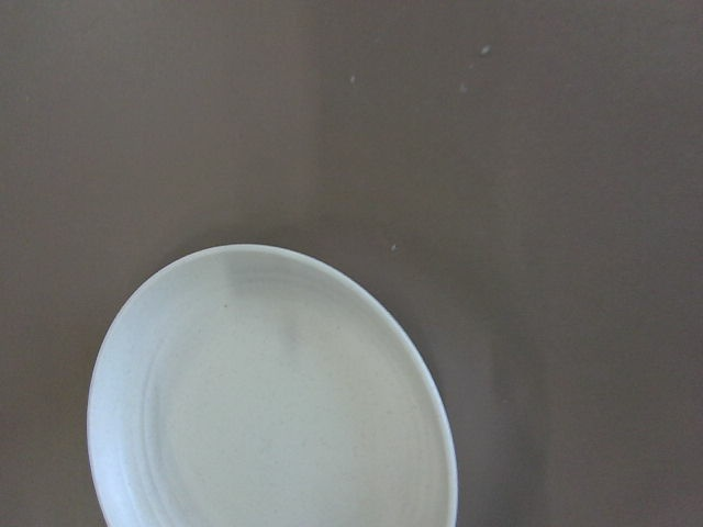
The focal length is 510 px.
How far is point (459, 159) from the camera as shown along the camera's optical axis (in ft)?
0.707

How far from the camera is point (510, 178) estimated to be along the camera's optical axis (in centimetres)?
20.8

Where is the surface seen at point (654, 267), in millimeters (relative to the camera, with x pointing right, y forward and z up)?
(113, 191, -2)

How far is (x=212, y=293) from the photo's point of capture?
249mm

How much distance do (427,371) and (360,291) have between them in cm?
4.3

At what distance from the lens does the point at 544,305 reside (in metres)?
0.206

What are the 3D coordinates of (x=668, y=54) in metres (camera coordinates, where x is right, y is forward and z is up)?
(0.116, 0.186, 0.076)

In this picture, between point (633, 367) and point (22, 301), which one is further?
point (22, 301)

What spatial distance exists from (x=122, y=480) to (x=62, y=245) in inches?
5.57

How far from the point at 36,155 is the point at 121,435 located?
0.581ft

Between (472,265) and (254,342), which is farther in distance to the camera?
(254,342)

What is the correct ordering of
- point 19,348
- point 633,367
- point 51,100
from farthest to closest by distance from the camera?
point 19,348 → point 51,100 → point 633,367

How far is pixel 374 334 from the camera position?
21.9 centimetres

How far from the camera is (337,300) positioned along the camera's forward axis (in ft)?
0.731

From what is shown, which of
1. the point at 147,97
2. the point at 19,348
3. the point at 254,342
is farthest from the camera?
the point at 19,348

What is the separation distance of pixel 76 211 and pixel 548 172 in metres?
0.261

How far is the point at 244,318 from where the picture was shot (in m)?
0.250

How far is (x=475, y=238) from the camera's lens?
0.704 feet

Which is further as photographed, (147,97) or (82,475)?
(82,475)

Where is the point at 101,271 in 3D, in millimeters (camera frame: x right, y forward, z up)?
(-146, 295, -6)

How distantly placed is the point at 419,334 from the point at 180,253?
136 mm

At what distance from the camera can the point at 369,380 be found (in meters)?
0.224

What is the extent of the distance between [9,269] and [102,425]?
5.14 inches
